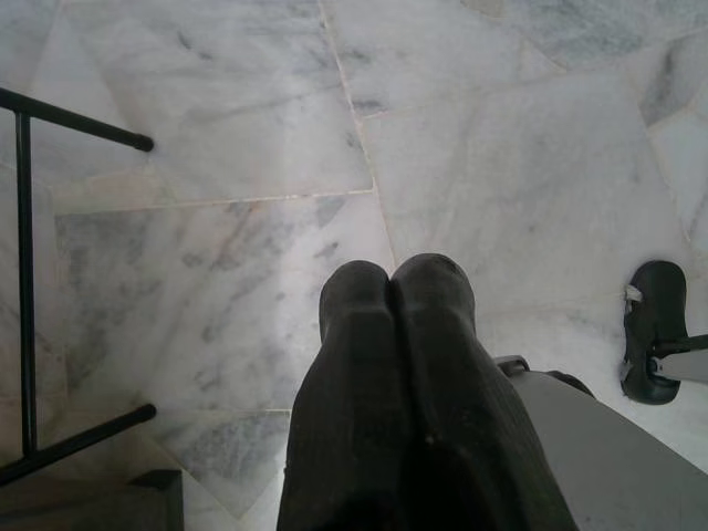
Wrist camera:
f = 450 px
Q1. What's the camera's distance to the spot at pixel (242,495)?
a: 16 cm b: 32 cm c: 66 cm
A1. c

Q2. Camera distance of the spot at pixel (252,166)?
a: 33 cm b: 127 cm c: 64 cm d: 250 cm
A2. c

Q3. Guess how far the spot at pixel (86,52) is from the lens.
a: 21 cm b: 67 cm c: 118 cm d: 38 cm
A3. b

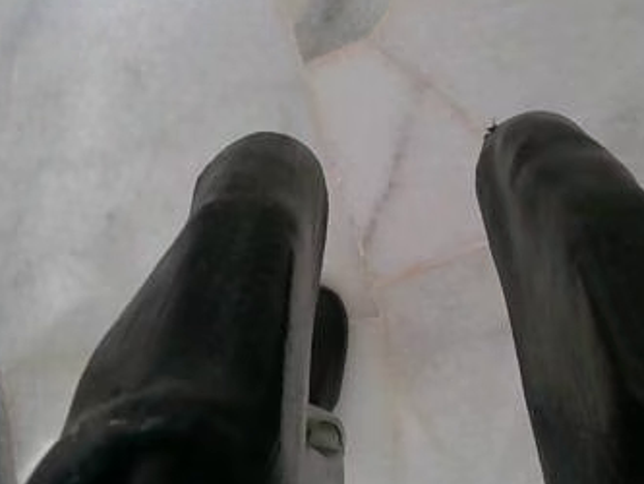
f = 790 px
Q4. What's the camera's distance to the spot at pixel (376,272)?
a: 229 cm b: 64 cm c: 150 cm d: 98 cm
A4. b

Q5. Camera distance of the spot at pixel (449,117)?
a: 30 cm b: 64 cm
A5. b

Q6. Guess how far the spot at pixel (109,14) is from the lens.
a: 65 cm b: 30 cm
A6. a

